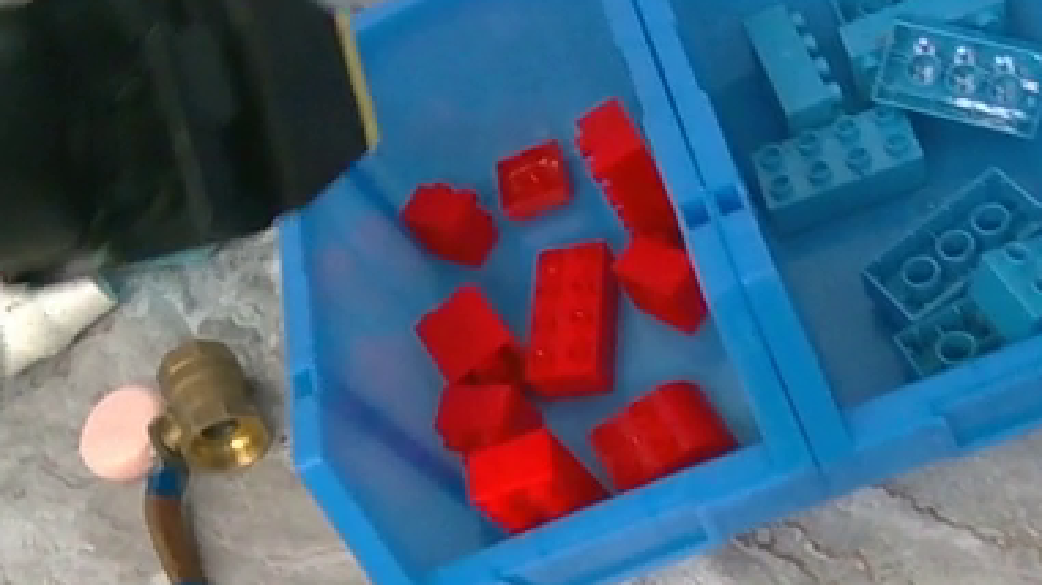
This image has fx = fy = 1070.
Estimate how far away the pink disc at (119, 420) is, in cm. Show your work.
Actual span ≈ 4.6 cm
Opposite edges: (111, 479), (125, 387)
Span in the image = sqrt((125 - 111)^2 + (479 - 387)^2) = 93 px
Depth = focal length * actual span / span in the image = 1070 * 4.6 / 93 = 52.9 cm
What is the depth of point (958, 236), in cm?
39.2
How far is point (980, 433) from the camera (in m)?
0.349
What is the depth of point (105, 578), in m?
0.500
